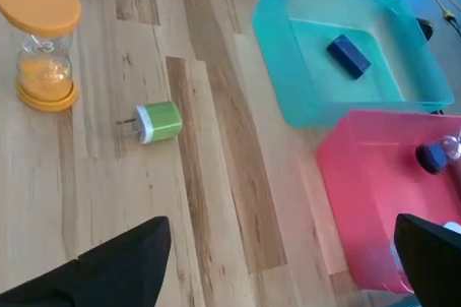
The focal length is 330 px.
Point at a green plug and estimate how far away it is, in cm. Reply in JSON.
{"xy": [157, 121], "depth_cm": 28.2}
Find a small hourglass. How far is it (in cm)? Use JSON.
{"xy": [435, 156], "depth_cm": 44.3}
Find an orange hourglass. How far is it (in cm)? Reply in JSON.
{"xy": [47, 43], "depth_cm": 21.2}
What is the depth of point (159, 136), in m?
0.292
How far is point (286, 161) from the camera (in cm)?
36.7
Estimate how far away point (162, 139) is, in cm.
29.9
